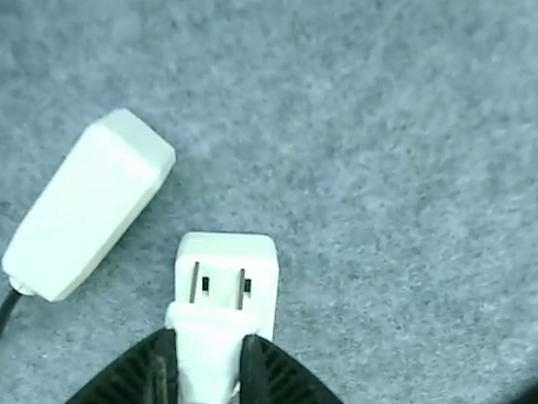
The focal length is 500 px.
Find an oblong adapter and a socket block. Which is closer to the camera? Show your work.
Oblong adapter: pixel (87, 206), depth: about 12.0 cm
Socket block: pixel (227, 259), depth: about 14.1 cm
Compare the depths: 12.0 < 14.1
Answer: oblong adapter
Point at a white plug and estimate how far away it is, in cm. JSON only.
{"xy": [205, 385], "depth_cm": 13.0}
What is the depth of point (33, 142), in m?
0.14
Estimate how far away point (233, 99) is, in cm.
13.5
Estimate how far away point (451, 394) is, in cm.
18.4
